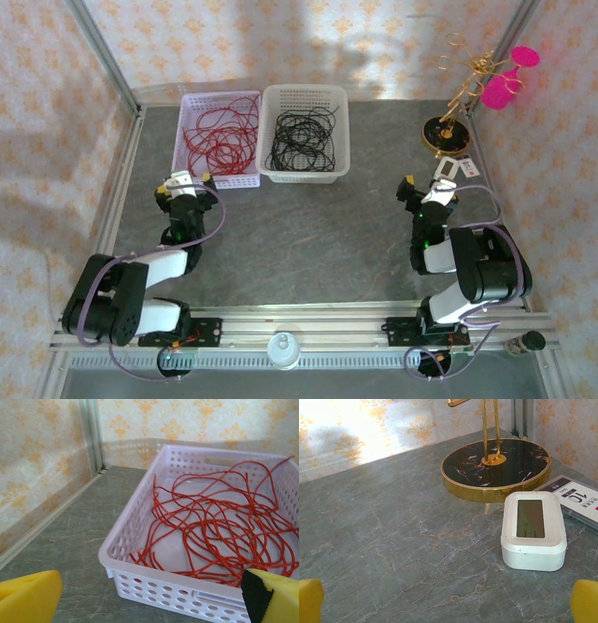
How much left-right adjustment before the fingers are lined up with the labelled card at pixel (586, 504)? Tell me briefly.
14.7 cm right, more or less.
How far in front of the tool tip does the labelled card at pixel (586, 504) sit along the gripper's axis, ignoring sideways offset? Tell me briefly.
16.1 cm ahead.
